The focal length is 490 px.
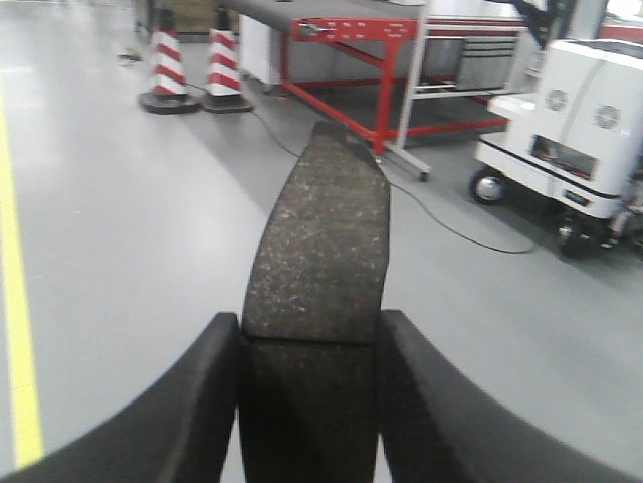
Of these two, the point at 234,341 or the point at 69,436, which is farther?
the point at 69,436

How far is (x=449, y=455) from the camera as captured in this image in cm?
6.8

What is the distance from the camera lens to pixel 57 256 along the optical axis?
71.68 inches

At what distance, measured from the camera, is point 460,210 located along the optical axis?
2.51 m

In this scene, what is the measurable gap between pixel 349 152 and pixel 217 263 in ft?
5.85

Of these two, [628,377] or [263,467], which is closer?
[263,467]

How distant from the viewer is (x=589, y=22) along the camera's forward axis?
2.28 meters

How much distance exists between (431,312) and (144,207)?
1298 mm

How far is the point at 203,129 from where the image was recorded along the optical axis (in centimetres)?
312.7

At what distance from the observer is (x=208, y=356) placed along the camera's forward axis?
9.7 cm

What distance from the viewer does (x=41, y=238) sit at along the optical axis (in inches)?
74.89

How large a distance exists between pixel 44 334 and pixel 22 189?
1.01 metres

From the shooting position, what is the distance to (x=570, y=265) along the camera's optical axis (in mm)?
2138

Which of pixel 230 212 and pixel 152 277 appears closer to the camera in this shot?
pixel 152 277

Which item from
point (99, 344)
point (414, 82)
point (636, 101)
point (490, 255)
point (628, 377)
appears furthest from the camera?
point (414, 82)

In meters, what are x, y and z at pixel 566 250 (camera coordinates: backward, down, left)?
(-2.211, 0.134, -1.140)

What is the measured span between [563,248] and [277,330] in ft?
7.85

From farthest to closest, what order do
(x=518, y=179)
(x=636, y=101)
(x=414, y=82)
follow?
1. (x=414, y=82)
2. (x=518, y=179)
3. (x=636, y=101)

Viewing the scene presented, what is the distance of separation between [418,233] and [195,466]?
2.27 metres

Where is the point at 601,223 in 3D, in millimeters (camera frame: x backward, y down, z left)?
(-2140, 17, -1254)

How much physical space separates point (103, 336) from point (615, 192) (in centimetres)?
198.1

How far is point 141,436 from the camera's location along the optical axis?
0.07 meters

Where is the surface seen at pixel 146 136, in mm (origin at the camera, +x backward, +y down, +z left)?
(-2930, -492, 959)
